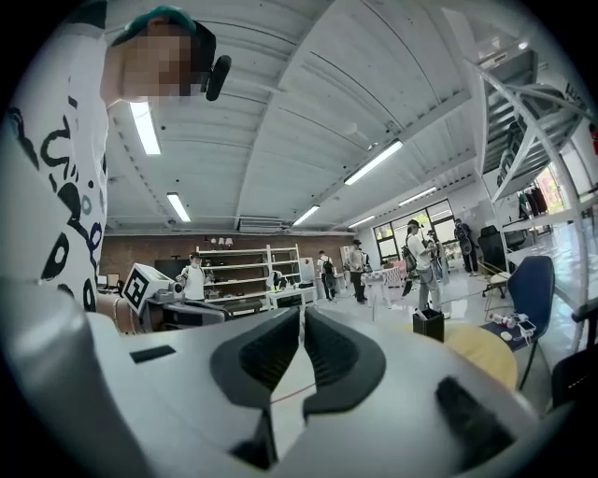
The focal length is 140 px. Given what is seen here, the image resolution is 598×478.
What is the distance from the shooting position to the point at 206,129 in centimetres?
139.8

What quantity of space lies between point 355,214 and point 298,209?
2.324m

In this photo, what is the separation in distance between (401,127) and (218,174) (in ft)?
10.882

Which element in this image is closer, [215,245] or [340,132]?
[340,132]

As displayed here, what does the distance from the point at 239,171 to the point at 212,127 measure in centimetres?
99.2

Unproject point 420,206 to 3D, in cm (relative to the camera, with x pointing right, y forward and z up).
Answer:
(471.3, 453.7, 126.8)

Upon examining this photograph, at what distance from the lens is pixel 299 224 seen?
523.7 cm

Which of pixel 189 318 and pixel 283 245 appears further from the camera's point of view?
pixel 283 245

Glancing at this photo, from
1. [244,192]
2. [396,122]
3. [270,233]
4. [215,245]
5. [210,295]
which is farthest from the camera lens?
[270,233]

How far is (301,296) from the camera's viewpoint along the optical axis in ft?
10.143

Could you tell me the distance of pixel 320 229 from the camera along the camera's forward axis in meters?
5.545

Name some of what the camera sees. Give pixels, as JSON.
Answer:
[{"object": "box", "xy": [428, 324]}, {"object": "blue chair", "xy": [532, 287]}]

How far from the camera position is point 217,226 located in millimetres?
4551

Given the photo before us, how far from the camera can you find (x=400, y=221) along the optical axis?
15.979 ft

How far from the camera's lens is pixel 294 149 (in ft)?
6.936

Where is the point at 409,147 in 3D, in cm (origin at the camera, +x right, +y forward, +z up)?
(214.8, 207.7, 181.2)

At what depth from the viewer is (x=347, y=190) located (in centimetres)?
360.4

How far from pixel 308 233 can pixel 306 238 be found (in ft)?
1.413
